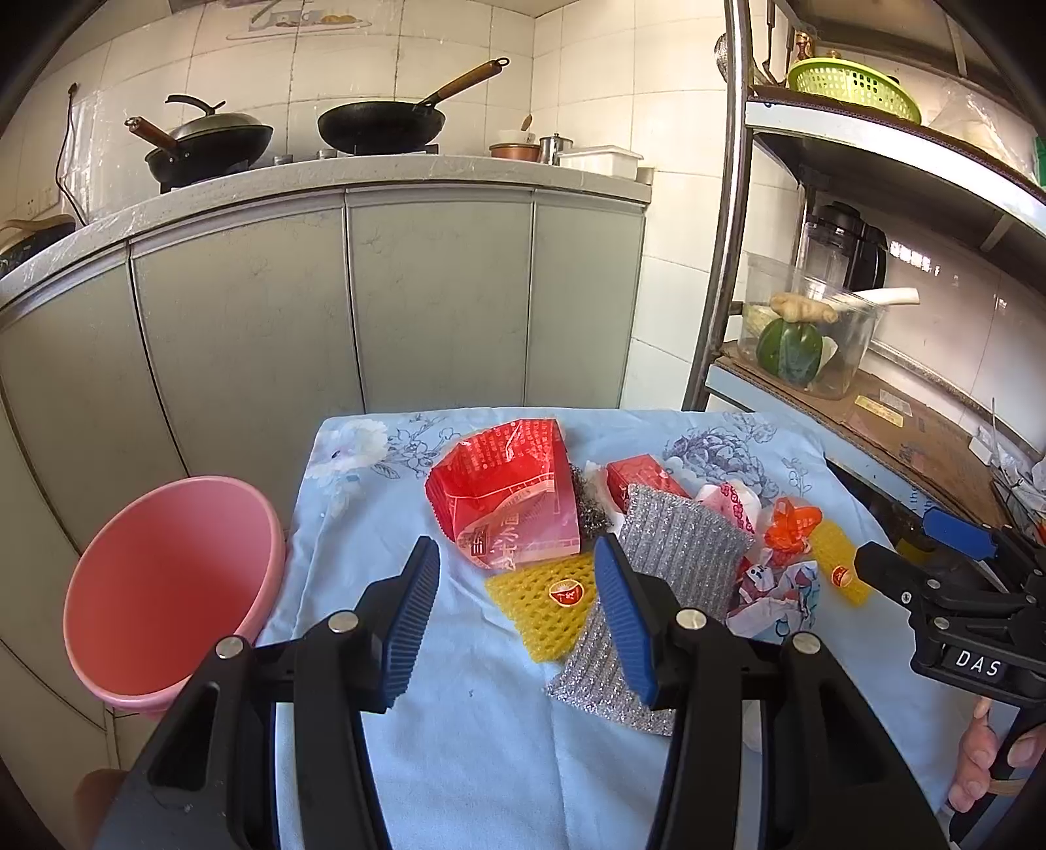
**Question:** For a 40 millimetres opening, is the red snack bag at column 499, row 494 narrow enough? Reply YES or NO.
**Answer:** NO

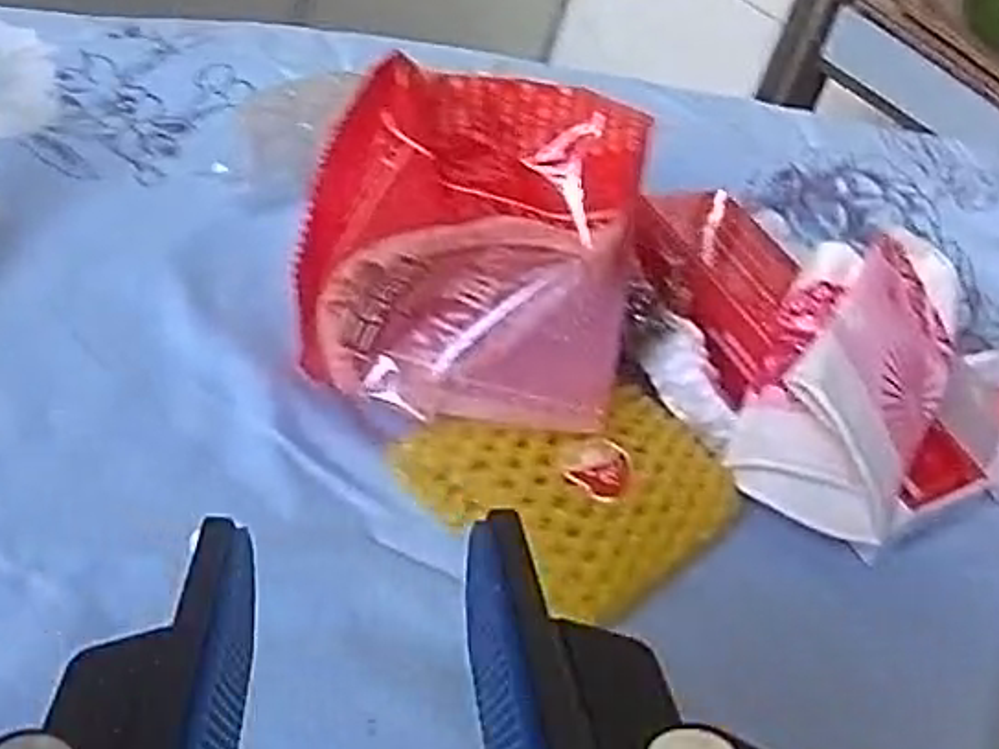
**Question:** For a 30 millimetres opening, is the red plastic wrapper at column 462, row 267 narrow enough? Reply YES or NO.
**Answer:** NO

